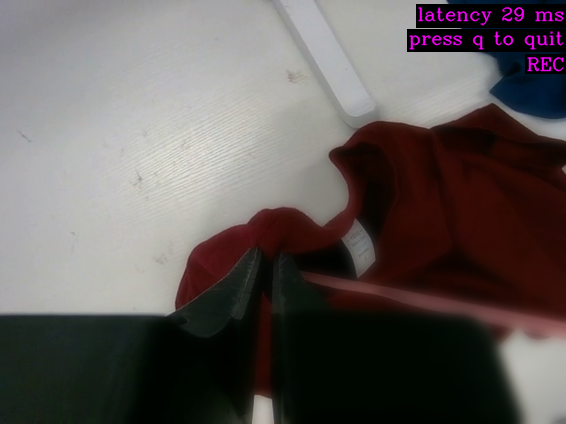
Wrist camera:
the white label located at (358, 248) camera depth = 220 mm
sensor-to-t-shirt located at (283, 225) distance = 148 mm
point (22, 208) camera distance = 372 mm
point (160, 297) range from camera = 371 mm
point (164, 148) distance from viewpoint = 361 mm
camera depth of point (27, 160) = 369 mm
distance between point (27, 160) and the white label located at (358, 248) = 364 mm
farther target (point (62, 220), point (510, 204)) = Point (62, 220)
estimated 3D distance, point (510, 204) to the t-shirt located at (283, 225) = 265 mm
